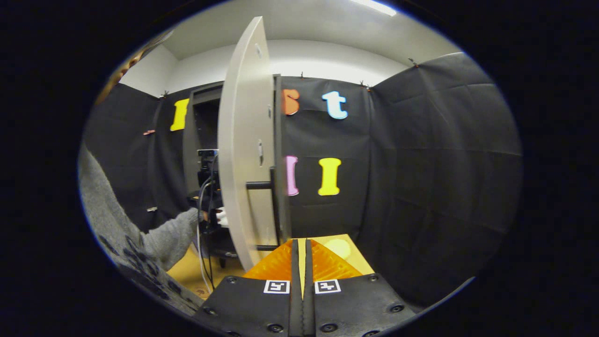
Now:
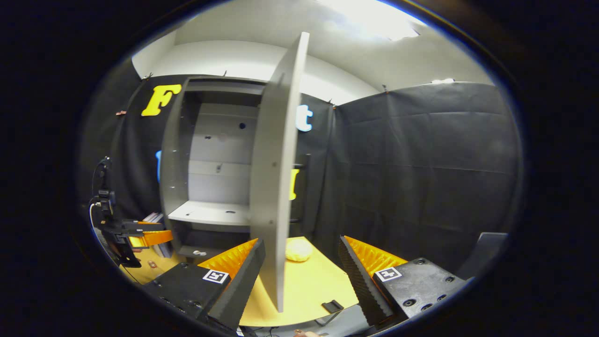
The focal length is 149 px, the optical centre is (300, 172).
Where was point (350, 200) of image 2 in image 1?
[399, 192]
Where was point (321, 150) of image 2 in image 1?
[362, 138]
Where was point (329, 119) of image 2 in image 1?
[366, 102]
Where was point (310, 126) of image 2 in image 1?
[345, 113]
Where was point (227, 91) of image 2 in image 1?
hidden
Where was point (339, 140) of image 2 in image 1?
[381, 124]
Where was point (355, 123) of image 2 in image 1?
[393, 103]
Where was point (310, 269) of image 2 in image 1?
hidden
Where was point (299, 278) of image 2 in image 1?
hidden
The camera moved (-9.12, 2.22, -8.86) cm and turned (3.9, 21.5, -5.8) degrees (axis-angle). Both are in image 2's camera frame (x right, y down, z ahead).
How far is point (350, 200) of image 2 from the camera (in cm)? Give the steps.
Same point in image 1: (399, 192)
Lens distortion: too large to triangulate
Estimated depth ~ 103.6 cm
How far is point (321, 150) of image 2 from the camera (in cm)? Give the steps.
Same point in image 1: (362, 138)
Lens distortion: too large to triangulate
Estimated depth ~ 125.0 cm
